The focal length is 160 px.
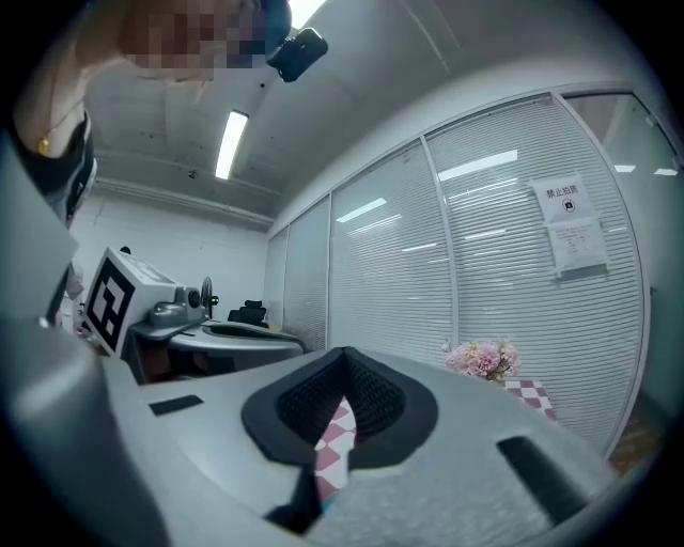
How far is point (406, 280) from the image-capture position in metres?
0.983

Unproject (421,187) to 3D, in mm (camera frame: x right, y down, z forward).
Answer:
(535, -574, 958)

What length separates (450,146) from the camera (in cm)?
80.1

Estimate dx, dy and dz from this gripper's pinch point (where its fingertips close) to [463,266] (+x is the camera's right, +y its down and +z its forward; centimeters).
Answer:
(64.9, -8.1, 63.5)

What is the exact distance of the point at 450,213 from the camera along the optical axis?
81.2cm

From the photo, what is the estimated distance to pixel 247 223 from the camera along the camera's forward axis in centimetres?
322.1

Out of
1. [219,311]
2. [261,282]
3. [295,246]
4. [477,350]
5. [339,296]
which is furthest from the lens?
[261,282]

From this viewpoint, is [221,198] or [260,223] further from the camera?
[260,223]

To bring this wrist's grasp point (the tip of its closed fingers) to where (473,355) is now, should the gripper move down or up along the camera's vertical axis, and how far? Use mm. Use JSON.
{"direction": "down", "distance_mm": 128}

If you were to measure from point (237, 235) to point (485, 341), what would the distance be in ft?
13.145

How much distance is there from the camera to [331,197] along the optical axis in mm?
1707

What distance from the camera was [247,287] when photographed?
301.8 centimetres

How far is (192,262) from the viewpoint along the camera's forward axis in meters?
2.457

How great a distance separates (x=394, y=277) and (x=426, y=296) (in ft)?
0.822

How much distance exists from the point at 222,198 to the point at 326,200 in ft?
8.306

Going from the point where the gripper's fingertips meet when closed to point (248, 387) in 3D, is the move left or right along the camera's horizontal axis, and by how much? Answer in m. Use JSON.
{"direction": "left", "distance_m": 0.034}

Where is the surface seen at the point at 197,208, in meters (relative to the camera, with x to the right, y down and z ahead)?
(-3.016, -1.308, 2.537)

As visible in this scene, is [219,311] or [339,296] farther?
[219,311]

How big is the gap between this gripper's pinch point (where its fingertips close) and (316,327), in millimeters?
1636

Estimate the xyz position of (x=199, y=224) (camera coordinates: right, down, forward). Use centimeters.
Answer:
(-294.0, -96.5, 259.0)

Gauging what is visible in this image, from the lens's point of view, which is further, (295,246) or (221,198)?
(221,198)

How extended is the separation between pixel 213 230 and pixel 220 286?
47.09 inches

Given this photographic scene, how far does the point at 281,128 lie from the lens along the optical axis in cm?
191.7

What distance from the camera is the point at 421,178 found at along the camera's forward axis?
961 millimetres

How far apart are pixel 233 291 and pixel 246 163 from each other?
2533 mm

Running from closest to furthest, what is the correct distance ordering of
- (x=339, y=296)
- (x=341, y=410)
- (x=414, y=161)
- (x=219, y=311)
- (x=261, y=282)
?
(x=341, y=410)
(x=414, y=161)
(x=339, y=296)
(x=219, y=311)
(x=261, y=282)

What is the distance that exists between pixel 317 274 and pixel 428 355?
127.4 cm
